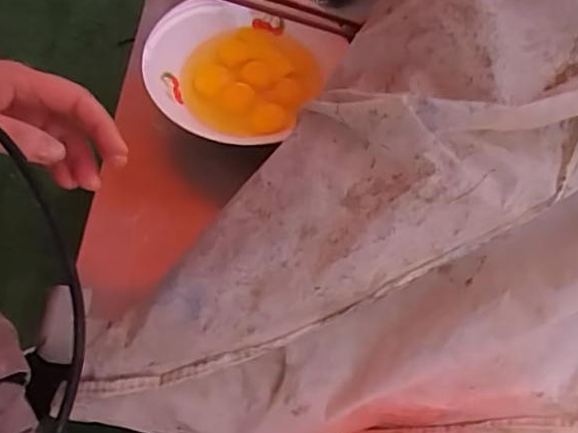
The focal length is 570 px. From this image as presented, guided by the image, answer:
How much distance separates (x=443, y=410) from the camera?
1.598ft

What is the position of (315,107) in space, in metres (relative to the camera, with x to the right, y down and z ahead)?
(0.021, -0.085, 0.441)

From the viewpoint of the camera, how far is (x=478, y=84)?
1.275 feet

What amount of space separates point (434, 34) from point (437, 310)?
0.216 meters

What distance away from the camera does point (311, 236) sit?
42.6cm

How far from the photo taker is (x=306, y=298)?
424mm

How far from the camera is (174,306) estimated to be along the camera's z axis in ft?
1.480

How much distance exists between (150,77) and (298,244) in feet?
0.761

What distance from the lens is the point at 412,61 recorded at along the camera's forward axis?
42.3 cm

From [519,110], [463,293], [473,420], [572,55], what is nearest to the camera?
[519,110]

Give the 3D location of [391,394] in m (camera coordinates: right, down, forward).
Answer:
(0.082, 0.141, 0.454)

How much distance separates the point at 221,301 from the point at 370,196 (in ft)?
0.462

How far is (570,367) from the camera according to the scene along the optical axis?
470mm

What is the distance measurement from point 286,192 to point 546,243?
0.689ft

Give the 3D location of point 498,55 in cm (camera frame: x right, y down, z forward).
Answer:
(14.8, -11.4, 39.1)

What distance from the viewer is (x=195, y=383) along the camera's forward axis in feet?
1.586

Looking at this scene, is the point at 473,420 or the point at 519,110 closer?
the point at 519,110

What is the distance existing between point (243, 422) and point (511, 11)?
0.386m

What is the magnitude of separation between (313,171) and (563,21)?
21.1 cm

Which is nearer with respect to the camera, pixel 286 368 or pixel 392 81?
pixel 392 81

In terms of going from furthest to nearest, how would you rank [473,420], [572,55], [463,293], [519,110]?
[473,420], [463,293], [572,55], [519,110]

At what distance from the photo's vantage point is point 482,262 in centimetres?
46.6
